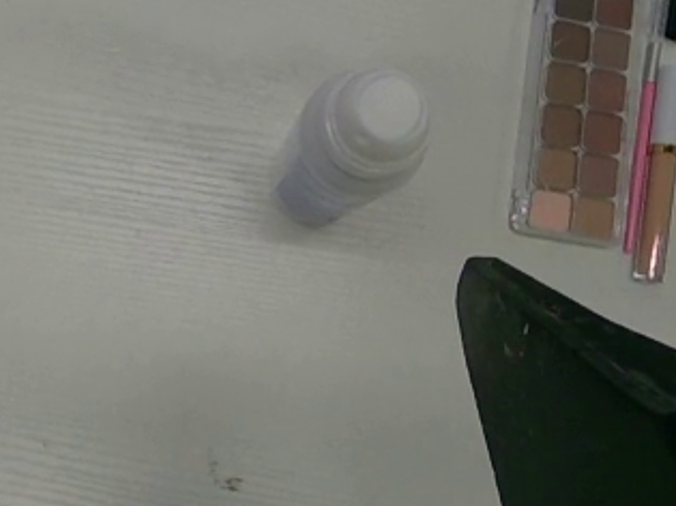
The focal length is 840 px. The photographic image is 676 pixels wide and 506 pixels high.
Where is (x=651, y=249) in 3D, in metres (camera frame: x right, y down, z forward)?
(0.147, -0.003, 0.416)

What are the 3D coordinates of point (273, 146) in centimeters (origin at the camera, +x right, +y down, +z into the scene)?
(-3.1, -5.0, 39.1)

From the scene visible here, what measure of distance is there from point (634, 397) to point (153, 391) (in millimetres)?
311

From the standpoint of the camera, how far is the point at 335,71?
15.66 inches

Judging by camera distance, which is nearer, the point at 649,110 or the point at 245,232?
the point at 245,232

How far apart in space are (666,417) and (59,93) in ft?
1.13

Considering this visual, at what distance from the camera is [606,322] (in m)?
0.11

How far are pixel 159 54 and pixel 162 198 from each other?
68 millimetres

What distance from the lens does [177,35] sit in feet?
1.26

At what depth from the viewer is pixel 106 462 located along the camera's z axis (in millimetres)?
370

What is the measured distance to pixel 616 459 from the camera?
93mm

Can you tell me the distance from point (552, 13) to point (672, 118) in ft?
0.25

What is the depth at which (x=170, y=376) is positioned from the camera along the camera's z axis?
37.7 cm

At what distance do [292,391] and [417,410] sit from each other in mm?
58

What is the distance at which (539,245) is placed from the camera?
411 mm

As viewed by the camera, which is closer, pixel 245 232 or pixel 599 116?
pixel 245 232

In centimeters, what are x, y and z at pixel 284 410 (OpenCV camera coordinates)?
(-2.5, 7.0, 38.5)

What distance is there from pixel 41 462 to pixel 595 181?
286 millimetres

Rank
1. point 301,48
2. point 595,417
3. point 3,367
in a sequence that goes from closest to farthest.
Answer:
point 595,417 → point 3,367 → point 301,48

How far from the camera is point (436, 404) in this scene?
39.8cm

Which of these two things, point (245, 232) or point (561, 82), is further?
point (561, 82)

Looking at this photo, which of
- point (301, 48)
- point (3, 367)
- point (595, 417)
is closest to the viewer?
point (595, 417)

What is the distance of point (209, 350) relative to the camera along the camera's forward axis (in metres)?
0.38
